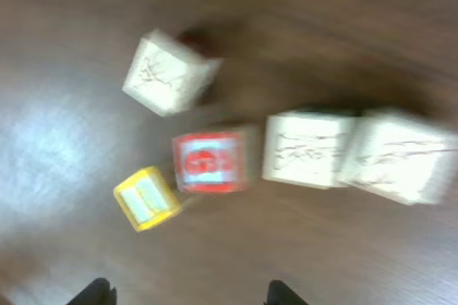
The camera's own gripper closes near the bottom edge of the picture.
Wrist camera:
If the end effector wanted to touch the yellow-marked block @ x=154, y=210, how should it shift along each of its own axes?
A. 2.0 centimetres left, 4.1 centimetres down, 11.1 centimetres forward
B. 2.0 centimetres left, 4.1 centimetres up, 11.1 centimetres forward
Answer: A. 2.0 centimetres left, 4.1 centimetres down, 11.1 centimetres forward
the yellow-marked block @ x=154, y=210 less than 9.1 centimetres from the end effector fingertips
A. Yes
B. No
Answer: B. No
